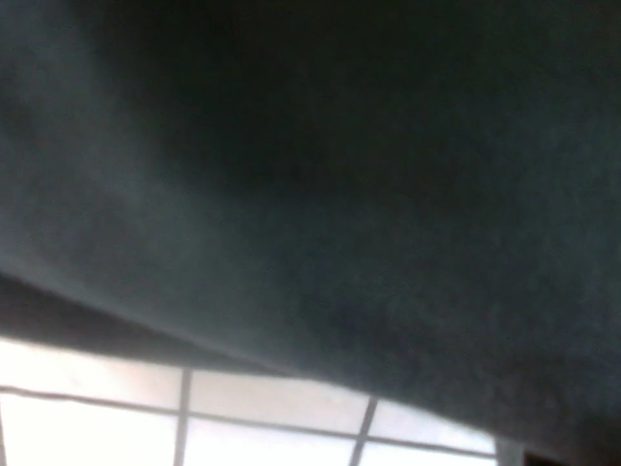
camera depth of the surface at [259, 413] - 15.4 centimeters
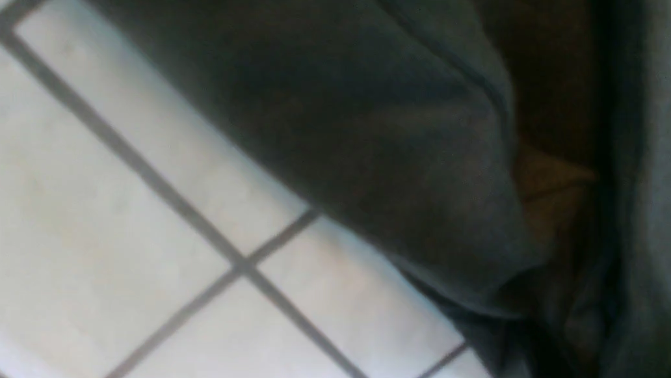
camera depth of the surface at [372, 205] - 9.4 centimeters
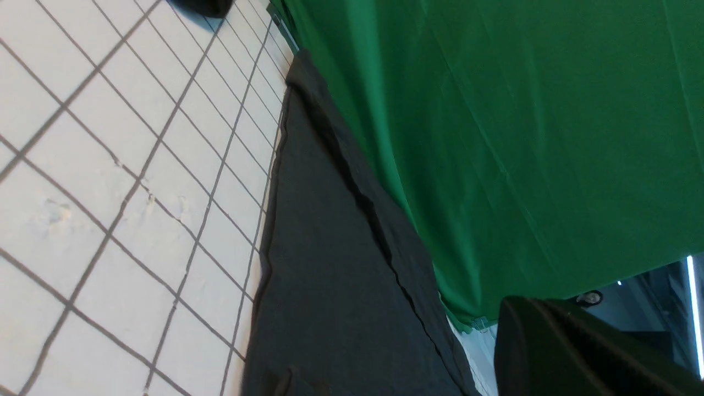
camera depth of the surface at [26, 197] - 19.4 centimeters
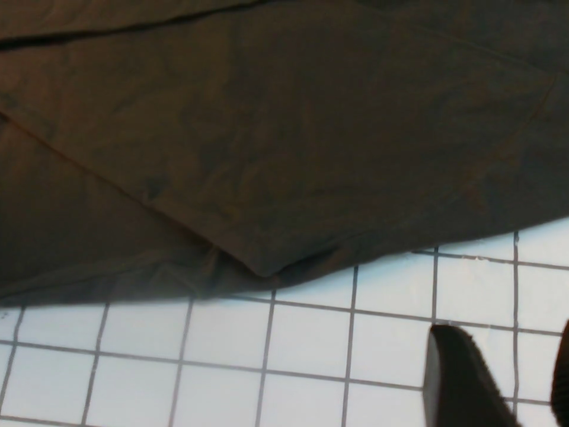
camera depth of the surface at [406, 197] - 33.3 centimeters
